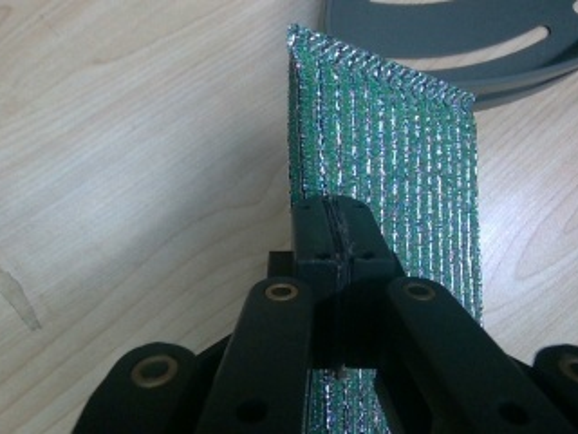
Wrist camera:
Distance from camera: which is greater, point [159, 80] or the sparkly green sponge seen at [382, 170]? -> point [159, 80]
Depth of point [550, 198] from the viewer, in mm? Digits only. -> 214
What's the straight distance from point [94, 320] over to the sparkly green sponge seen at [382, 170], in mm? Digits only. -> 150
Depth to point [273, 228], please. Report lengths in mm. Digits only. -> 200
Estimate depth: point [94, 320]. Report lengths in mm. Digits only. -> 188
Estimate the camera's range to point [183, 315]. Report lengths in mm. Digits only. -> 191
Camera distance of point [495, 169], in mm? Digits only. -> 213
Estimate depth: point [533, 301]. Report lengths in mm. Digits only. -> 206
